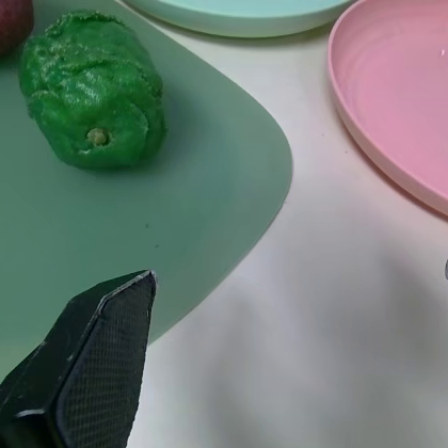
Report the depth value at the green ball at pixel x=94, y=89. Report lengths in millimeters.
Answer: ~154 mm
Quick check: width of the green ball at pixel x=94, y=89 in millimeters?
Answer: ~52 mm
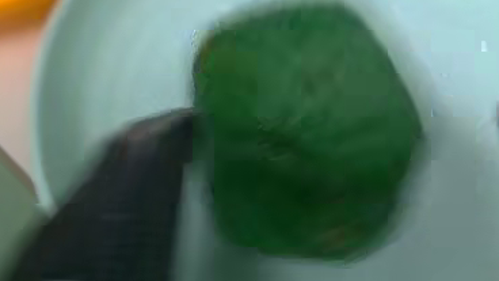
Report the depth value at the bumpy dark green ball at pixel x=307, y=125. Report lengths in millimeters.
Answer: ~103 mm
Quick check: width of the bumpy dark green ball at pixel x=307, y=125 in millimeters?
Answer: ~44 mm
